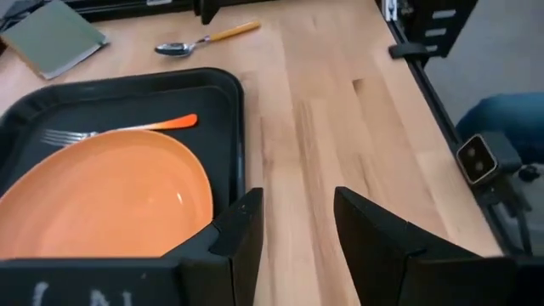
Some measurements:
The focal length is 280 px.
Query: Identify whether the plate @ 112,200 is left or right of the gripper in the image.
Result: left
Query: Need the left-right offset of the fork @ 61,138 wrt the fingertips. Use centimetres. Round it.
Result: left 31 cm
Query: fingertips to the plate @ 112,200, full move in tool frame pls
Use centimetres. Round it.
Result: left 20 cm, down 10 cm and forward 19 cm
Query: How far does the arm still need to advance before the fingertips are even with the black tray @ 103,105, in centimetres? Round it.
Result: 32 cm
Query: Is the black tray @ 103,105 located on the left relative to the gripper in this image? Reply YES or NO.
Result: YES
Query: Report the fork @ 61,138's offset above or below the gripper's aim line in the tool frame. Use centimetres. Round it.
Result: down 5 cm
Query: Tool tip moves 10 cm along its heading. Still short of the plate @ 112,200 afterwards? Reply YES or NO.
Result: YES
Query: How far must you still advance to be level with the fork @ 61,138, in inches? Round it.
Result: 11 in
